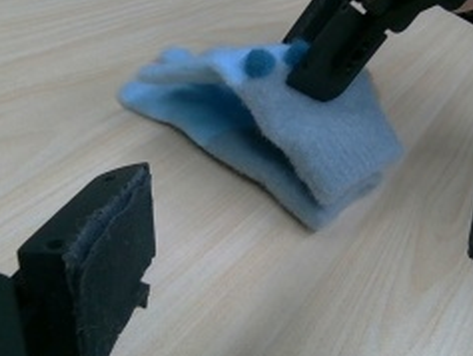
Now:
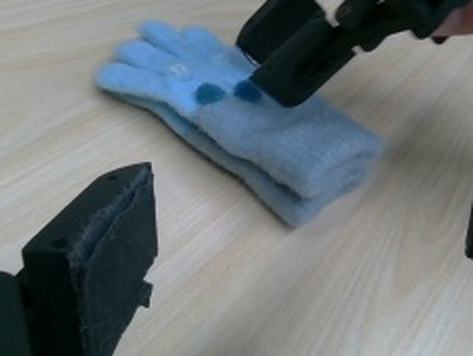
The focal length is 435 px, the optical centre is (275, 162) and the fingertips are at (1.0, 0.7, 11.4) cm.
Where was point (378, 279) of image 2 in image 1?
[395, 277]
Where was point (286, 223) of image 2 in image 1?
[306, 226]
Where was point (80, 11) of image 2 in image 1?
[101, 32]
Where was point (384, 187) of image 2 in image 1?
[398, 188]
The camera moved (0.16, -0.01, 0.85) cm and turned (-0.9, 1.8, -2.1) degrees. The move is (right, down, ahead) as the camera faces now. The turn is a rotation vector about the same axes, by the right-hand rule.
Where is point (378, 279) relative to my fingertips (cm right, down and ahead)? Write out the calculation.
Same point in image 1: (395, 277)
Lens distortion: small
Without the rotation = (395, 277) rotated by (0.9, -1.8, 2.1) degrees = (376, 273)
Shift in y = 273 - 279 = -6 px, too small to triangulate
Depth by eye ≈ 18.4 cm
Right of the camera = (x - centre x) · depth / focal length = (378 - 275) · 18.4 / 435 = 4.4 cm
Down from the camera = (y - centre y) · depth / focal length = (279 - 162) · 18.4 / 435 = 4.9 cm
From the fingertips = (right, down, depth) - fingertips = (4.4, 4.9, 18.4) - (1.0, 0.7, 11.4) = (3.4, 4.2, 7.0) cm
Between the fingers? no
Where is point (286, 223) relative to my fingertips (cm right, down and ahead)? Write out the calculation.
Same point in image 1: (306, 226)
Lens distortion: small
Without the rotation = (306, 226) rotated by (0.9, -1.8, 2.1) degrees = (290, 220)
Shift in x = 290 - 286 = 4 px, too small to triangulate
Depth by eye ≈ 18.8 cm
Right of the camera = (x - centre x) · depth / focal length = (286 - 275) · 18.8 / 435 = 0.5 cm
Down from the camera = (y - centre y) · depth / focal length = (223 - 162) · 18.8 / 435 = 2.6 cm
From the fingertips = (right, down, depth) - fingertips = (0.5, 2.6, 18.8) - (1.0, 0.7, 11.4) = (-0.5, 1.9, 7.4) cm
Between the fingers? no
